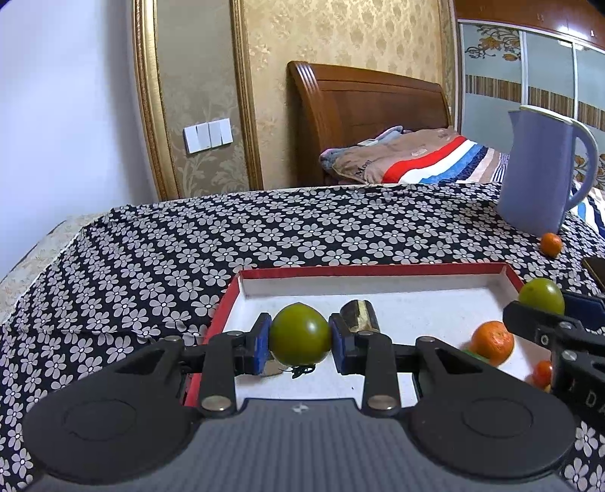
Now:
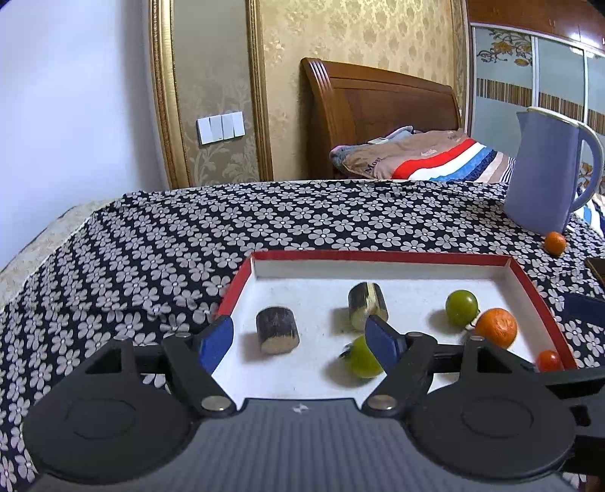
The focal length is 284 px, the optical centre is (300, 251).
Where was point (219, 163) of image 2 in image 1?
[207, 171]
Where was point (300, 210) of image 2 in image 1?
[289, 221]
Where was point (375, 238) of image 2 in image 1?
[366, 249]
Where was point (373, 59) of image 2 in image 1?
[361, 59]
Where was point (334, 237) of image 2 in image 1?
[324, 249]
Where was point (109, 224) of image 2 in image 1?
[98, 240]
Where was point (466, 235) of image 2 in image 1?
[460, 241]
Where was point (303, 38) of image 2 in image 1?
[289, 41]
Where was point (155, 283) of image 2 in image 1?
[144, 303]
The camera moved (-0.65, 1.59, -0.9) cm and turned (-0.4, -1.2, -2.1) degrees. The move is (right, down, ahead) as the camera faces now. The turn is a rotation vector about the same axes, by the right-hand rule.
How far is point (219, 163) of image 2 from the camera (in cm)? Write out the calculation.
Match in image 1: (207, 171)
Lens distortion: too large to triangulate
Estimated depth ≈ 94.6 cm
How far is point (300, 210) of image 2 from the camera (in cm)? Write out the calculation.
Match in image 1: (289, 221)
Lens distortion: small
Without the rotation = (289, 221) rotated by (0.4, 1.2, 2.1) degrees = (296, 219)
Parallax in y = 219 − 210 = 9 px, too small to triangulate
Estimated depth ≈ 47.9 cm
